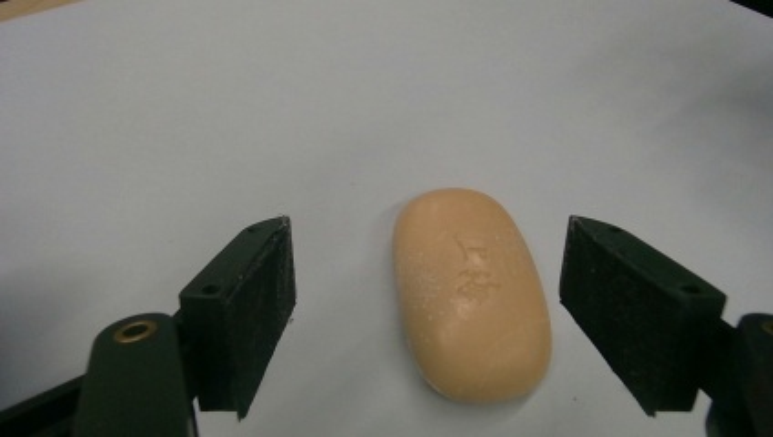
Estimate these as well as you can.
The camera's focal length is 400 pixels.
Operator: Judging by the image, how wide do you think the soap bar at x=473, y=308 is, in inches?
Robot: I'd say 2.1 in.
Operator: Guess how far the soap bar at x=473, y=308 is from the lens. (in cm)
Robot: 14.5 cm or so.
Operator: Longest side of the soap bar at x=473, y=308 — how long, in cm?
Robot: I'd put the soap bar at x=473, y=308 at 8.8 cm.
